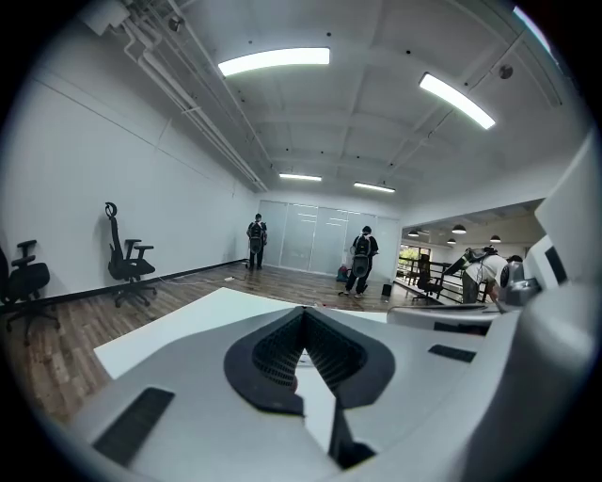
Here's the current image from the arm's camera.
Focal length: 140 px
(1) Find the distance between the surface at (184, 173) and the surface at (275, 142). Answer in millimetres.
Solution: 2573 millimetres
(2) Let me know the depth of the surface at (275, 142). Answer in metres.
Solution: 3.514 metres
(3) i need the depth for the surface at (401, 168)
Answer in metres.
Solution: 3.482 metres
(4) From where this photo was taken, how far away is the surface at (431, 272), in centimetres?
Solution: 284.7 centimetres
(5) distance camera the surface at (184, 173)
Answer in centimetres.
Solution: 198.7 centimetres
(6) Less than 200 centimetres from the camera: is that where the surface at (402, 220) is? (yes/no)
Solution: No
